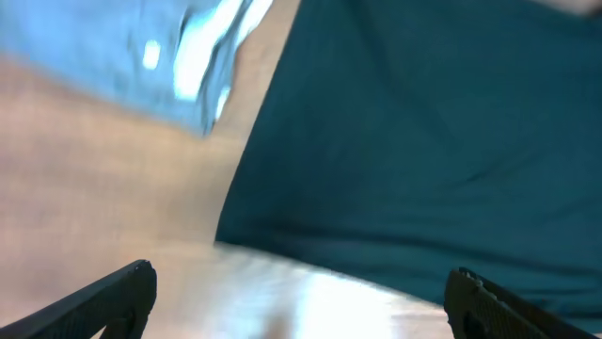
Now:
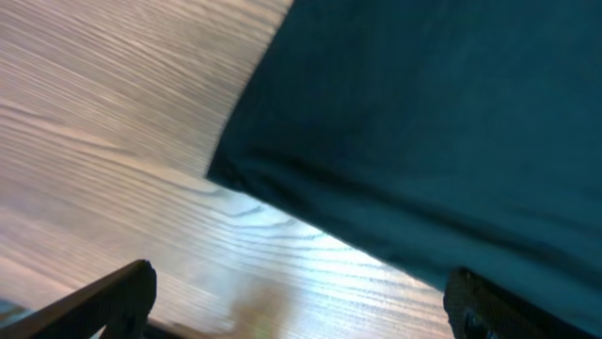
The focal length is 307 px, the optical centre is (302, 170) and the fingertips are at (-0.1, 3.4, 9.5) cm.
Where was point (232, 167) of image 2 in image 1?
[233, 234]
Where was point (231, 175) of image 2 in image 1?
[232, 240]
